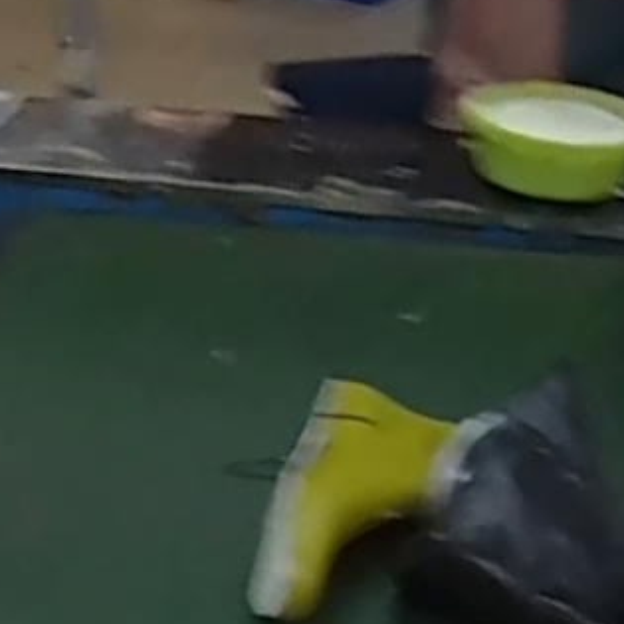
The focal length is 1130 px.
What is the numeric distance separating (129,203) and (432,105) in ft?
1.264

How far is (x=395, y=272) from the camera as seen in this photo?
1.063 metres

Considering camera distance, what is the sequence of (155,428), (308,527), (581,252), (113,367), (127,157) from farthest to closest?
(127,157) → (581,252) → (113,367) → (155,428) → (308,527)

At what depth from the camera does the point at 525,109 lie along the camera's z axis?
120.0 centimetres

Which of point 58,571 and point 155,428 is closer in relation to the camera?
point 58,571

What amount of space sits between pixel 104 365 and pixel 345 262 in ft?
0.792

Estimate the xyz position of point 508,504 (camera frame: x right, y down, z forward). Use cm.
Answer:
(12.8, 12.5, 73.0)

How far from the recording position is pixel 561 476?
0.750m

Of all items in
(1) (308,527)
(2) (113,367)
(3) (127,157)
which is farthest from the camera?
(3) (127,157)

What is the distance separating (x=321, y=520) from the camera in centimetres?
71.1

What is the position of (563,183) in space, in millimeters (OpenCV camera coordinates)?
(249, -127, 1123)

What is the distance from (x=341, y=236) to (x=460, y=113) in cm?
22.8

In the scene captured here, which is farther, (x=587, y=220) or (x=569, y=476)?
(x=587, y=220)

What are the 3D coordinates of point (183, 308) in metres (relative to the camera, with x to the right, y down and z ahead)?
(-0.116, -0.003, 1.023)

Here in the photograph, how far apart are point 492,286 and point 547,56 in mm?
362

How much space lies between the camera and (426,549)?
714 mm

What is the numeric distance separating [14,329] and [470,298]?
438 millimetres

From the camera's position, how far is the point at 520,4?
4.119 ft

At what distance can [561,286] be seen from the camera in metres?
1.050

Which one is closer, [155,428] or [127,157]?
[155,428]

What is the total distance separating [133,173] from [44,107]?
0.178 m

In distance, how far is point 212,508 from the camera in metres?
0.789

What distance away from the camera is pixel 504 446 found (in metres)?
0.760
